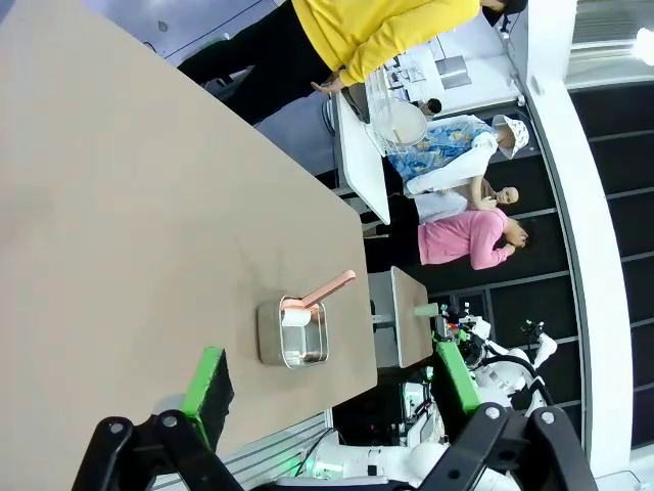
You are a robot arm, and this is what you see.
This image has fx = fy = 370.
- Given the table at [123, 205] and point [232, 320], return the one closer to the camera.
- The table at [123, 205].
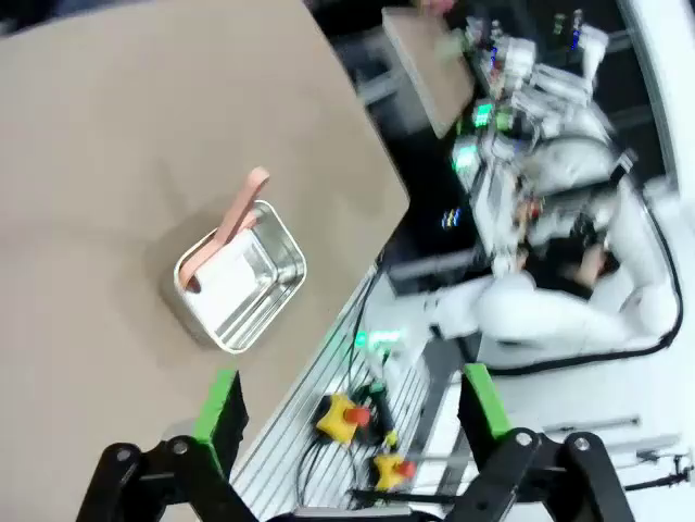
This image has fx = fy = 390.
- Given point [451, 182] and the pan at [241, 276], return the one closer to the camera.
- The pan at [241, 276].
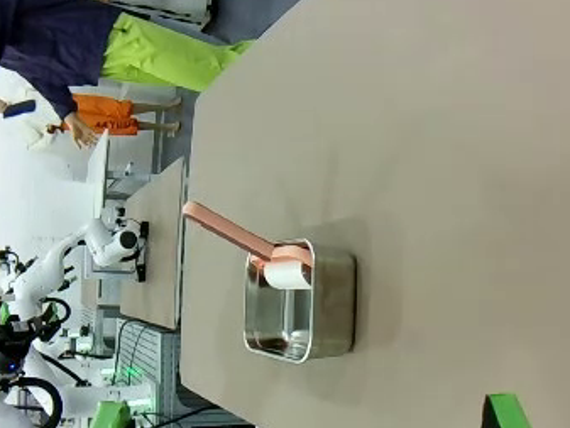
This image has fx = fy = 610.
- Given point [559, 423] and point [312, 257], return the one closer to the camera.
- Point [559, 423].
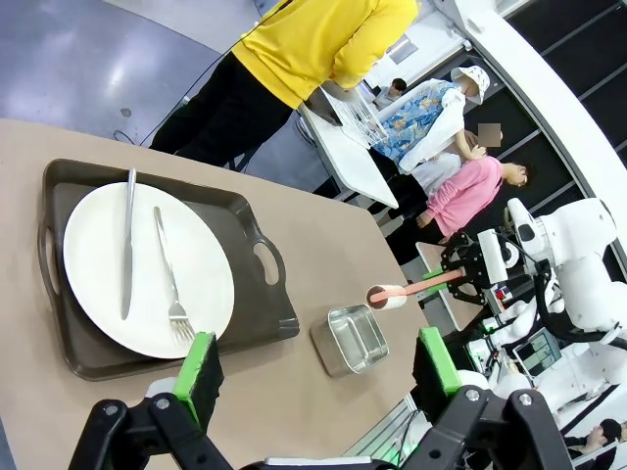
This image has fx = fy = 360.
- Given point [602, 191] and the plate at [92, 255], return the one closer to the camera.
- The plate at [92, 255].
